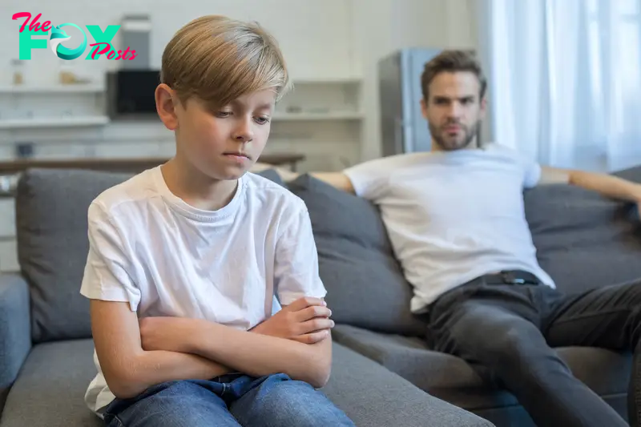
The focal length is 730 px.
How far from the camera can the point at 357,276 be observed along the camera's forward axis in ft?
6.80

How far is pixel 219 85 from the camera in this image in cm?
110

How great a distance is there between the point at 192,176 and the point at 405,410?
1.72ft

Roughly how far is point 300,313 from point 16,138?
4.98 metres

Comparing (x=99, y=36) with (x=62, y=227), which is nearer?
(x=62, y=227)

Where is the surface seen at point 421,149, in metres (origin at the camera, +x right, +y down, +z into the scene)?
(0.61, -0.38, 4.34)

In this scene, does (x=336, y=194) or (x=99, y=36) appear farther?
(x=99, y=36)

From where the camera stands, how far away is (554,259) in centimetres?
223

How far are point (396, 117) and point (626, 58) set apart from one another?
170 centimetres

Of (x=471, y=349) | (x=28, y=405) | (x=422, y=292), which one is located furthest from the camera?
(x=422, y=292)

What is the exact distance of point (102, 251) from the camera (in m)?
1.13

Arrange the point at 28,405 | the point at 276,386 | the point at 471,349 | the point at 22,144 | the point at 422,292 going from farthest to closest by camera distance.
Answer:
the point at 22,144
the point at 422,292
the point at 471,349
the point at 28,405
the point at 276,386

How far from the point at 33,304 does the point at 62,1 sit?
14.4ft

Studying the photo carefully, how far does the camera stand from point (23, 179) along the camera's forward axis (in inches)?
77.5

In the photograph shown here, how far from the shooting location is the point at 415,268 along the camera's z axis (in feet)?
6.82

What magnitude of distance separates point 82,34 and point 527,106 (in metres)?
3.63

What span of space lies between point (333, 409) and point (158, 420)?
257 mm

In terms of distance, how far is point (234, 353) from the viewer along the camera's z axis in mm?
1146

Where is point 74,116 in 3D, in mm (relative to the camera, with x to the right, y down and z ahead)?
(-1906, -753, 5648)

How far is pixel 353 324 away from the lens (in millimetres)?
2033

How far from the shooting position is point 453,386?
1.70 metres

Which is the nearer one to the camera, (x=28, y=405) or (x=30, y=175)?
(x=28, y=405)

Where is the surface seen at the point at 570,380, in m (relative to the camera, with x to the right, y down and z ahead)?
(0.51, 0.34, 1.48)
